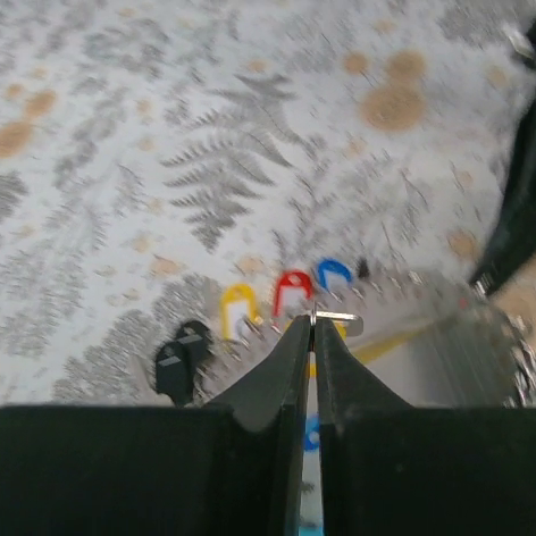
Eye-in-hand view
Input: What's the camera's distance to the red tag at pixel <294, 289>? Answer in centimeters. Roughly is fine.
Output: 27
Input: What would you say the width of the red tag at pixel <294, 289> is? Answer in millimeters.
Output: 25
